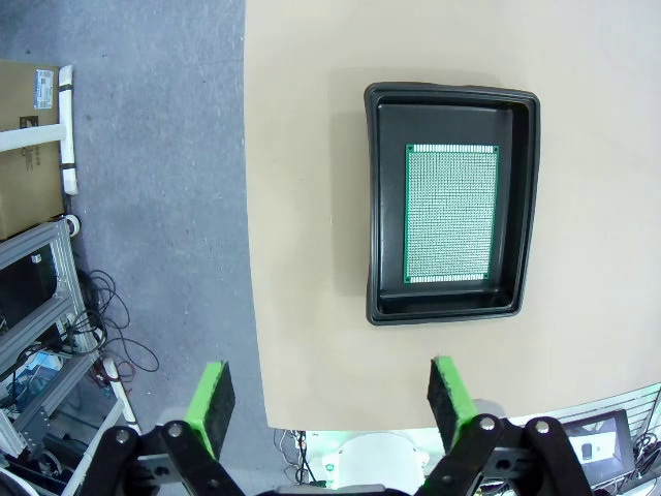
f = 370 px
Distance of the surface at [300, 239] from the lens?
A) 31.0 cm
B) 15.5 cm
A
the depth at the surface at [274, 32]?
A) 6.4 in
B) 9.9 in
B
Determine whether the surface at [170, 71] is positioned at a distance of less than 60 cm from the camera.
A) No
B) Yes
A
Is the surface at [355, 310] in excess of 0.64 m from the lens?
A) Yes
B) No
B
